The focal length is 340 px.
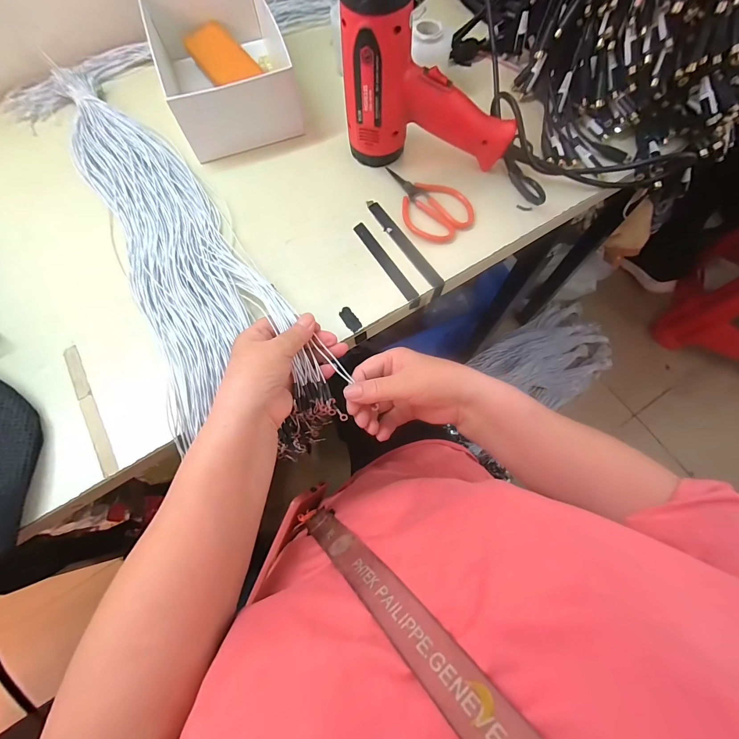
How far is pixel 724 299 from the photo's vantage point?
0.96 meters

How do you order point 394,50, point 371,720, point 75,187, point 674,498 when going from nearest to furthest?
point 371,720 → point 674,498 → point 394,50 → point 75,187

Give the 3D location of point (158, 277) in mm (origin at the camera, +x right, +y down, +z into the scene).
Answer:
(-227, -99, 363)

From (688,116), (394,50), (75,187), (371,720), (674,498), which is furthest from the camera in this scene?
(75,187)

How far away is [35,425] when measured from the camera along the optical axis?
0.32 metres

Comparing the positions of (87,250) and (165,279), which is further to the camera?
(87,250)

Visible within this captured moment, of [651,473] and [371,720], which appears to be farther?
[651,473]

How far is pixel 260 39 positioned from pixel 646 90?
0.53 metres

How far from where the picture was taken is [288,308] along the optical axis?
1.078 ft

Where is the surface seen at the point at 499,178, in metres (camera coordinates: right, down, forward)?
(0.162, -0.239, 0.421)

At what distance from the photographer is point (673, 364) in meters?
1.10

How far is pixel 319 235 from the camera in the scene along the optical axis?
401 millimetres

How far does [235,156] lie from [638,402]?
4.678ft

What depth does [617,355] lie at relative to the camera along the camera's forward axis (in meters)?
1.23

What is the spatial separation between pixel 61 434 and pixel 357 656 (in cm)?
34.2

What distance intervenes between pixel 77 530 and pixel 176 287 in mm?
769

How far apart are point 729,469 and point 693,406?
0.22 metres

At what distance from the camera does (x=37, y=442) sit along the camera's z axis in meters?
0.31

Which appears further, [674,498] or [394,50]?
[394,50]

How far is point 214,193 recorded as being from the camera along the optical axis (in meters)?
0.41

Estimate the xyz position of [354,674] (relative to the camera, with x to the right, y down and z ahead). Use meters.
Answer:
(-0.007, 0.147, 0.162)

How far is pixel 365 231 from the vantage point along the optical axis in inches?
15.71

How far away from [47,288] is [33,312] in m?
0.04
